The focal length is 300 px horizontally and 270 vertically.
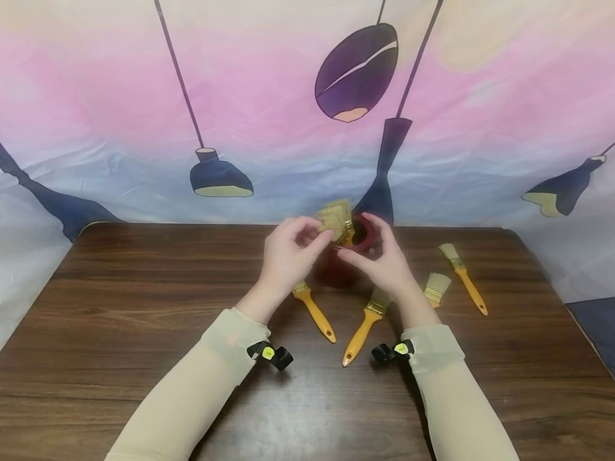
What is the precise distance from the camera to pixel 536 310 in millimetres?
580

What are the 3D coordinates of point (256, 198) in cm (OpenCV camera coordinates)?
(-10.1, -7.1, 59.0)

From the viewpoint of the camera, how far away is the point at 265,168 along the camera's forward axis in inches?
20.26

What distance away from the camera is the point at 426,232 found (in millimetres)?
777

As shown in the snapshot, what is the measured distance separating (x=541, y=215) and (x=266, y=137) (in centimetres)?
54.8

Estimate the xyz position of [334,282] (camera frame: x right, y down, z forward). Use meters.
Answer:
(0.054, 0.115, 0.605)

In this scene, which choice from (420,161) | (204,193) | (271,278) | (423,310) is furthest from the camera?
(204,193)

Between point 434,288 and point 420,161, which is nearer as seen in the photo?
point 420,161

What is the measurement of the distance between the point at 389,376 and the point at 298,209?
0.366 m

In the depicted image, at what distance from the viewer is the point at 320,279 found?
603mm

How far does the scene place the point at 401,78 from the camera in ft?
1.311

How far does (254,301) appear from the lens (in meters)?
0.406

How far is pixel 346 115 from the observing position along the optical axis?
16.87 inches

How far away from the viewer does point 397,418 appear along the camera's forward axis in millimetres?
442

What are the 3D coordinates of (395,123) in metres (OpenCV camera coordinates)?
(0.131, -0.176, 0.455)

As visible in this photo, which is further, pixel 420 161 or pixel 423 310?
pixel 420 161

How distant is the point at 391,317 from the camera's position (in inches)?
21.88

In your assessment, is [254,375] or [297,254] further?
[254,375]

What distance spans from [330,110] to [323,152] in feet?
0.292

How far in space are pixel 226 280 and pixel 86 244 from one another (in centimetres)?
33.6

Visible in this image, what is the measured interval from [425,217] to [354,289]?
242 mm

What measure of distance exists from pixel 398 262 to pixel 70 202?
0.662 m

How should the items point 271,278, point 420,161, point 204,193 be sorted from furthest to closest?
point 204,193, point 420,161, point 271,278
